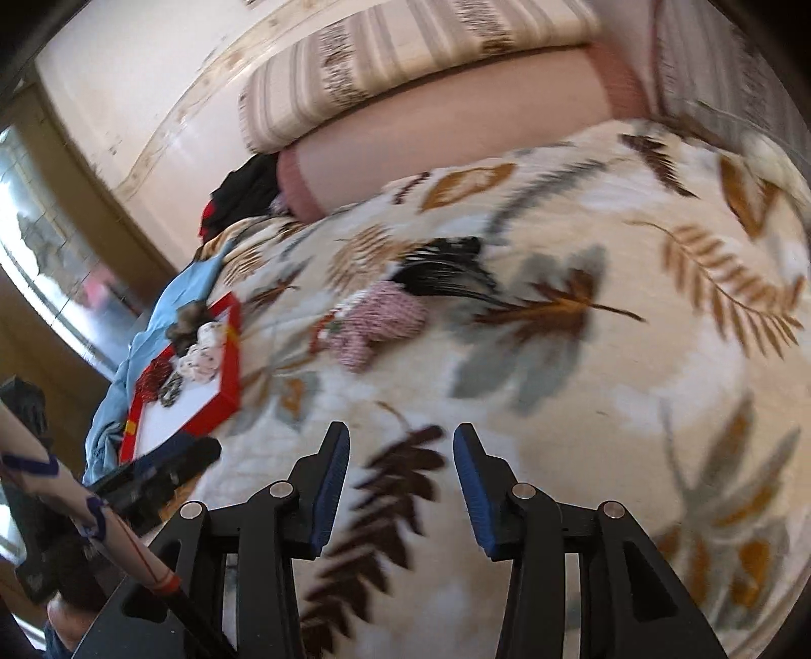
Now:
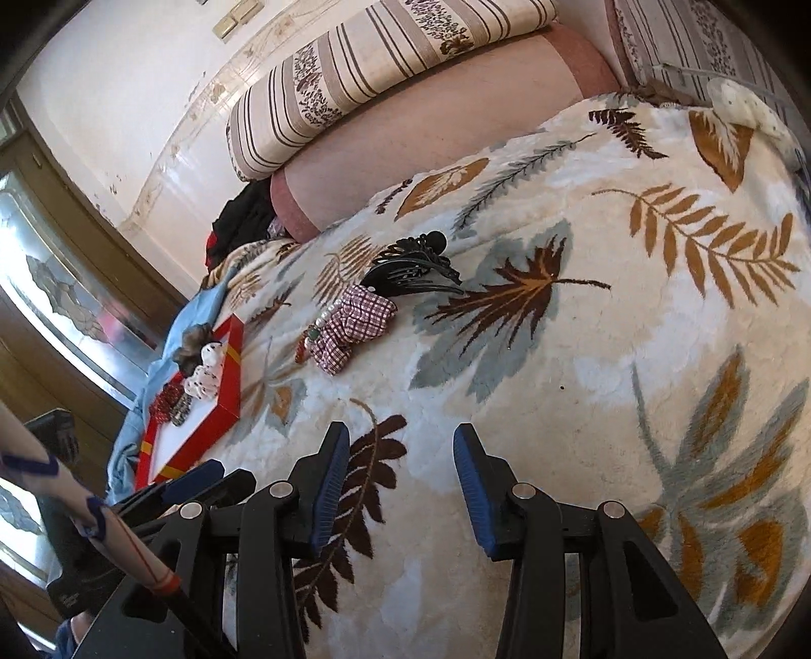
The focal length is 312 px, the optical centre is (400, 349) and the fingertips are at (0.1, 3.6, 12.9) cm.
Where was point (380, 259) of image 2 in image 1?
[412, 256]
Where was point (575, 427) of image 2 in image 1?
[611, 450]
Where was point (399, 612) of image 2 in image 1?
[439, 622]
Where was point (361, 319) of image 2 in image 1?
[391, 317]
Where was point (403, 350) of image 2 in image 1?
[436, 356]
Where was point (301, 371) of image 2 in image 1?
[314, 363]
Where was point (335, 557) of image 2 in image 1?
[365, 567]
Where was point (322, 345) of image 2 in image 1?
[342, 341]
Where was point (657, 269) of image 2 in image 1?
[684, 309]
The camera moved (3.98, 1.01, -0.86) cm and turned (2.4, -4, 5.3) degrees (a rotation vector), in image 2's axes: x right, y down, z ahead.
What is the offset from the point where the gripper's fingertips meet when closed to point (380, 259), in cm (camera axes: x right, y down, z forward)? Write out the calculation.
Match in image 1: (412, 256)
Lens distortion: small
Without the rotation = (412, 256) rotated by (-2.4, 4, -5.3) degrees = (426, 268)
Disparity in x = 426 − 380 = 46 px
Pixels from centre = 426 − 400 = 26 px
Depth = (focal length × move right − pixels from centre × move ahead) / disparity = (312 × 3.98 − 26 × (-0.86)) / 46 = (1241.76 − (-22.36)) / 46 = 1264.12 / 46 = 27.5 cm
Right of the camera ≈ -1.8 cm
Down from the camera ≈ -8.2 cm
From the fingertips = (right, down, depth) − fingertips = (-1.8, -8.2, 27.5) − (0.1, 3.6, 12.9) = (-1.9, -11.8, 14.6) cm
If I closed now, would that point be between the fingertips? no
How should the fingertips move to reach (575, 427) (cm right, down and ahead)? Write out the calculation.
Match in image 1: (611, 450)
Lens distortion: too large to triangulate
Estimated depth ≈ 12.4 cm
Right of the camera ≈ 8.0 cm
Down from the camera ≈ 3.5 cm
From the fingertips = (right, down, depth) − fingertips = (8.0, 3.5, 12.4) − (0.1, 3.6, 12.9) = (7.9, -0.1, -0.5) cm
If I closed now, would that point be between the fingertips? no
